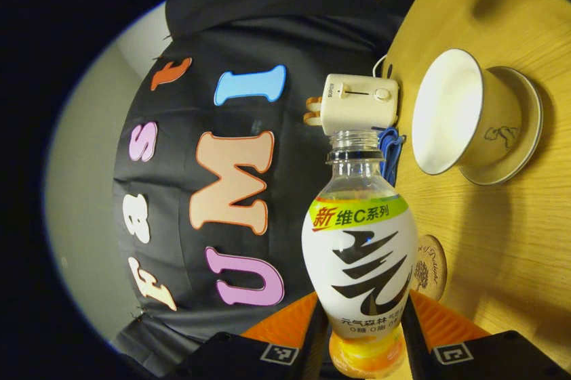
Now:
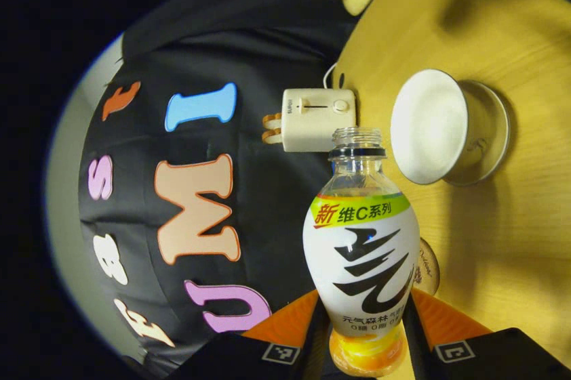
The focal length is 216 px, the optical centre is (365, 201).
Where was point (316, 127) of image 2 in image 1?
[355, 112]
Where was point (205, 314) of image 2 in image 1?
[219, 283]
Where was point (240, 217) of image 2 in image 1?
[273, 193]
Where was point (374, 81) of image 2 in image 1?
[417, 72]
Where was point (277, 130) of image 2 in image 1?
[317, 112]
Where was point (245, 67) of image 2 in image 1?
[296, 51]
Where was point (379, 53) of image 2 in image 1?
[425, 44]
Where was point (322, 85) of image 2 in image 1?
[370, 74]
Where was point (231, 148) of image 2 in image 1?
[275, 126]
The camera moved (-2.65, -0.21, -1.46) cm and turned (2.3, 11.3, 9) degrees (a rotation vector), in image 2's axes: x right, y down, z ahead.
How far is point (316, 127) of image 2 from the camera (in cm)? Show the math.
In image 1: (355, 112)
Lens distortion: too large to triangulate
Depth by eye: about 39.8 cm
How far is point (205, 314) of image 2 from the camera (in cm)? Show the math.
In image 1: (219, 283)
Lens distortion: too large to triangulate
Depth by eye: about 52.9 cm
